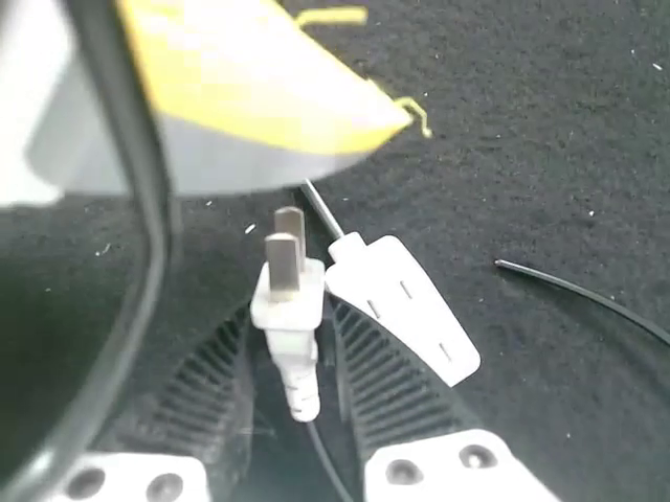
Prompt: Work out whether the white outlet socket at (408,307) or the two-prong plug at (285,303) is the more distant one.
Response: white outlet socket

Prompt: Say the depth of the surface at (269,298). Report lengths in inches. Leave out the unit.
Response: 4.4

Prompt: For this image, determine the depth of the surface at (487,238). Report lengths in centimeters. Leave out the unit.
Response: 17.4

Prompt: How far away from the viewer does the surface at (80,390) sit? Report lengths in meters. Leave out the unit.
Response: 0.142

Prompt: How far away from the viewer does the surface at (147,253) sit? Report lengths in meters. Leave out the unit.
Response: 0.155

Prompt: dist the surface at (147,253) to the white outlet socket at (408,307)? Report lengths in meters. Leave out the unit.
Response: 0.086

